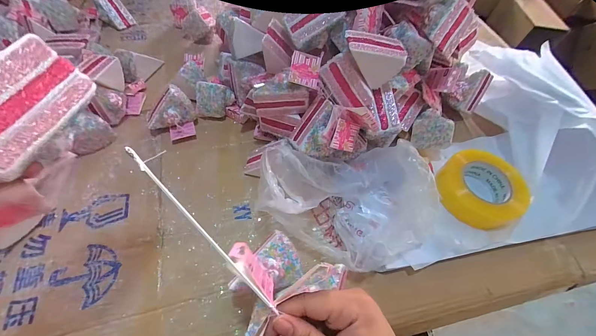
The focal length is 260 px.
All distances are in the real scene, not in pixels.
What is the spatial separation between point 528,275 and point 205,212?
1.692 ft

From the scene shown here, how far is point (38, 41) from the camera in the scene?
0.175 metres

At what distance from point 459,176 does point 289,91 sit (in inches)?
12.52

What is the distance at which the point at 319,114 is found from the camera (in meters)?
0.404

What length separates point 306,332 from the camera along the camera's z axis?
0.207 meters

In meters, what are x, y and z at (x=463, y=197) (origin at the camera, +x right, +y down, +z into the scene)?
(0.278, 0.049, 0.434)

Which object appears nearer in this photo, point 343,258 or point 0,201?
point 0,201

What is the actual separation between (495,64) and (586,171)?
25.9 centimetres

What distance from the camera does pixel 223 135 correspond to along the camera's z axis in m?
0.513

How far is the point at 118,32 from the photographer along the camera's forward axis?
0.671 meters

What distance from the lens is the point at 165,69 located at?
1.981ft

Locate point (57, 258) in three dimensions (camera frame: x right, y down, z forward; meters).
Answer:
(-0.352, 0.133, 0.380)

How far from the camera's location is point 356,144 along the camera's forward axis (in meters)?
0.435

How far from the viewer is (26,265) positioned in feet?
1.223

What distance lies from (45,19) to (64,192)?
0.473 m

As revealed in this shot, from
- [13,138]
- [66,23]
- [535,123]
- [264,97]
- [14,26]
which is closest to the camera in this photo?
[13,138]

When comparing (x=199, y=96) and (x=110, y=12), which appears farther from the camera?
(x=110, y=12)

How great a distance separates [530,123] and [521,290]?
28.5 cm

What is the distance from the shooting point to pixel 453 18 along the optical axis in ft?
1.273

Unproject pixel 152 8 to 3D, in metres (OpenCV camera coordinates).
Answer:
(-0.415, -0.455, 0.740)

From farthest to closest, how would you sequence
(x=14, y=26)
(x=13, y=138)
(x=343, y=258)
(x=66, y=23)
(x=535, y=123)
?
(x=66, y=23)
(x=14, y=26)
(x=535, y=123)
(x=343, y=258)
(x=13, y=138)

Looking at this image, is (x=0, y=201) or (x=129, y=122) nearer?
(x=0, y=201)

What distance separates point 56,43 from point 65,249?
401 millimetres
